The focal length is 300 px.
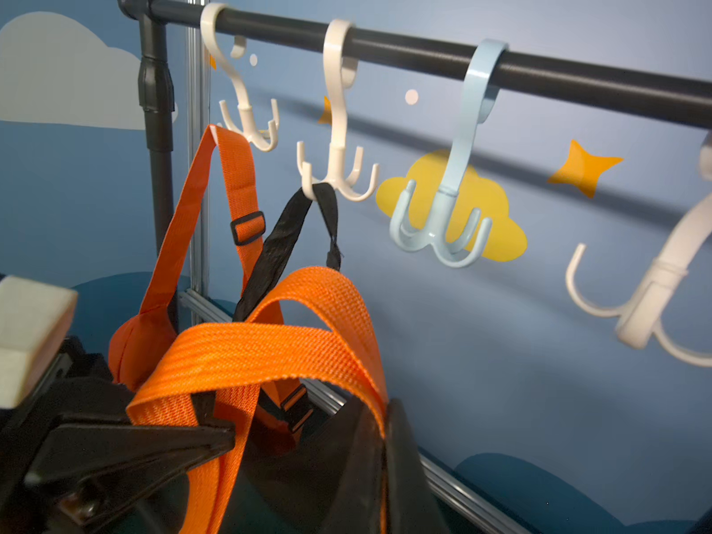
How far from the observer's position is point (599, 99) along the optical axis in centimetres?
14.6

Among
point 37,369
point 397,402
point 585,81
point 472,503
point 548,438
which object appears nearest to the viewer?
point 397,402

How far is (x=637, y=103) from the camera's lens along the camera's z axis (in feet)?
0.455

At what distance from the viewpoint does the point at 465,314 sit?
0.512 metres

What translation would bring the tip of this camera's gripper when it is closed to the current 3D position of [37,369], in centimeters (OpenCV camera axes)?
(-12.2, -1.3, 2.1)

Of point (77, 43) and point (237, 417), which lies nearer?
point (237, 417)

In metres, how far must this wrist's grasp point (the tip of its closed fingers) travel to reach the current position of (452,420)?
0.567

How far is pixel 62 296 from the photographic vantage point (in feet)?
0.424

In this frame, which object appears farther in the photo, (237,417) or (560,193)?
(560,193)

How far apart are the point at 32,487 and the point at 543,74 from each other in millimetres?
300

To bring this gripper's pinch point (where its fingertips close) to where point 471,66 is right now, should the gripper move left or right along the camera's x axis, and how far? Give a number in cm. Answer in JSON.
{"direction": "right", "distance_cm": 5.9}

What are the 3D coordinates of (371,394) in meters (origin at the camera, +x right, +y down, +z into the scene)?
(0.005, 0.035, 0.090)

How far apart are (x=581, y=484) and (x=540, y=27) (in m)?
0.641

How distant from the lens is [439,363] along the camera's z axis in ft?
1.854

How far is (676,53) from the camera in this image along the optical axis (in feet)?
0.995

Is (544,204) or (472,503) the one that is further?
(472,503)

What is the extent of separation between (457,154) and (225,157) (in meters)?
0.239

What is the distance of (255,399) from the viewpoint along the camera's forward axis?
0.599 ft

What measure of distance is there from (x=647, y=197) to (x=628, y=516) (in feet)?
1.497

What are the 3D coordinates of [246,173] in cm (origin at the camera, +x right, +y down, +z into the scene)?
(-11.9, -9.6, 33.2)

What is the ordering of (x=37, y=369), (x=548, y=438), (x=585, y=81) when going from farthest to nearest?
(x=548, y=438)
(x=585, y=81)
(x=37, y=369)

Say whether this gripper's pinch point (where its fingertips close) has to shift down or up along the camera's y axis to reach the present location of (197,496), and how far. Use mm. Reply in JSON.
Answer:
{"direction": "down", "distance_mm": 78}

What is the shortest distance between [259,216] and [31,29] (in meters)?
0.493

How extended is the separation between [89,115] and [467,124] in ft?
2.300

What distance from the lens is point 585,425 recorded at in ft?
1.483

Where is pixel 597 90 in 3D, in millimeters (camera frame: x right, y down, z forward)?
(125, -85, 144)

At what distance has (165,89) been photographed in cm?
33.8
